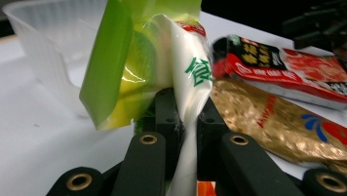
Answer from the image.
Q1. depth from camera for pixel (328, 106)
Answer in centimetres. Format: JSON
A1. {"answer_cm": 31.9}

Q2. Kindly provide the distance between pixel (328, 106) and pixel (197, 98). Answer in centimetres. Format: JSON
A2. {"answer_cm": 31.1}

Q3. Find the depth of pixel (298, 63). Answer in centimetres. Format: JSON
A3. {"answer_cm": 36.1}

